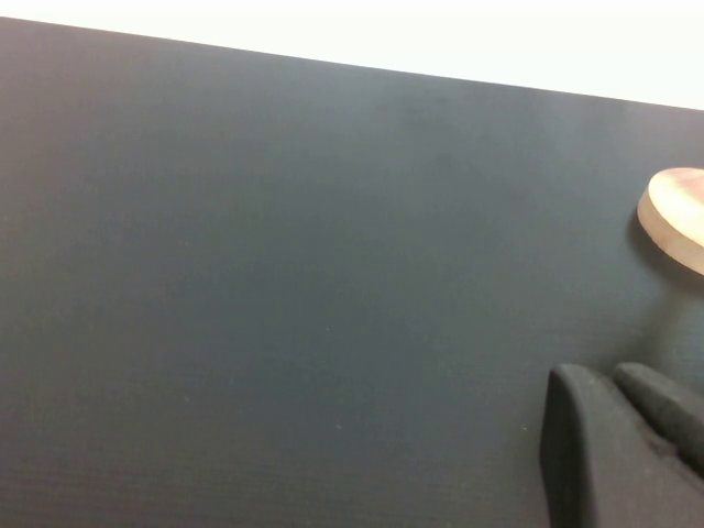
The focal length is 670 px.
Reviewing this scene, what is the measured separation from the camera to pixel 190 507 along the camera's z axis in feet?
0.780

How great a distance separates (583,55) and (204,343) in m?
0.417

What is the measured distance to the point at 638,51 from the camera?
0.548 metres

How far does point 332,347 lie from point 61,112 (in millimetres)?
279

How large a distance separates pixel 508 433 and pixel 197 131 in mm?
290

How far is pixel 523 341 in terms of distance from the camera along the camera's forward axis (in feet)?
1.033

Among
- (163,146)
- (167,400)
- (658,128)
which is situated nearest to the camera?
(167,400)

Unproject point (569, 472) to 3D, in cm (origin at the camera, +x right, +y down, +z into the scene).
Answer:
(3.3, 3.1, 10.2)

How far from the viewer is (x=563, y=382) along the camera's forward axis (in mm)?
111

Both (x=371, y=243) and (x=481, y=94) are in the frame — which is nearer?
(x=371, y=243)

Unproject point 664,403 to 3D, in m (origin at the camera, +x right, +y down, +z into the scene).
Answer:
(0.047, 0.020, 0.102)

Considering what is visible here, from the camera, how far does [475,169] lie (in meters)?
0.441

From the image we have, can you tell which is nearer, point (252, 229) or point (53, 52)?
point (252, 229)

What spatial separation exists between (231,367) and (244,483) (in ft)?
0.189

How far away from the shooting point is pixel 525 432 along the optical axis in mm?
273

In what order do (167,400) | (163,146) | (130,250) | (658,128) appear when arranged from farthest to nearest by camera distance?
(658,128) → (163,146) → (130,250) → (167,400)

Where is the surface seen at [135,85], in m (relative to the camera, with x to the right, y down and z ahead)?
(-0.161, -0.136, 0.495)

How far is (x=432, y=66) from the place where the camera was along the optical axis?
1.875 ft

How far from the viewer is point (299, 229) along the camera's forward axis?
372mm

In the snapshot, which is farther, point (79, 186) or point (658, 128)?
point (658, 128)

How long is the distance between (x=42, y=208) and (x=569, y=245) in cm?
29.3

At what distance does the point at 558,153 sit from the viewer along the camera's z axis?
0.470 metres

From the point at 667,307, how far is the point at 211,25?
0.423m
